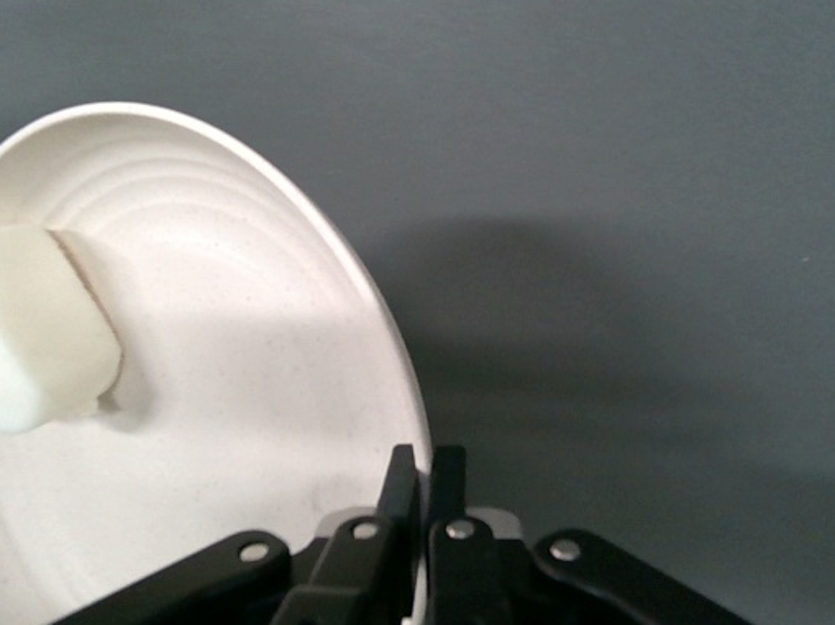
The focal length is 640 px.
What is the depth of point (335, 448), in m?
0.186
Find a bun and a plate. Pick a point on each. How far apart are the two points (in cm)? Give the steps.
Bun: at (18, 328), depth ≈ 18.8 cm
Plate: at (240, 414), depth ≈ 19.9 cm
Offset across the image ≈ 6.9 cm
Depth offset = 19.9 - 18.8 = 1.1 cm
Straight-line distance = √(offset across the image² + depth offset²) = √(6.9² + 1.1²) = 7.0 cm
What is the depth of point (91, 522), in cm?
22.0
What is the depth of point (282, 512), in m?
0.194
